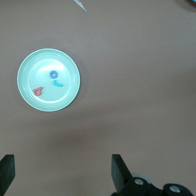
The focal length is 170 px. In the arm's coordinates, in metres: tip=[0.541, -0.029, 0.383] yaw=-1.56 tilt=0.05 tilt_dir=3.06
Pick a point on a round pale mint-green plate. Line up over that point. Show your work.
Round pale mint-green plate: at (28, 64)
Spot straight below the gripper: (71, 98)
Error right in the picture ≈ -0.134 m
Error up in the picture ≈ 0.111 m
Picture right, in the arm's axes = (cos(yaw), sin(yaw)) = (cos(-1.56), sin(-1.56)) = (0.011, -1.000)
Picture up, in the arm's axes = (-sin(yaw), cos(yaw)) = (1.000, 0.011)
Move = error right * picture right + error up * picture up = -0.134 * (0.011, -1.000) + 0.111 * (1.000, 0.011) = (0.110, 0.135) m
New position = tip + move = (0.541, -0.029) + (0.110, 0.135) = (0.651, 0.106) m
Distance to move = sqrt(0.110^2 + 0.135^2) = 0.174 m
Lined up before moving (within 0.02 m)? 0.174 >= 0.02, so no
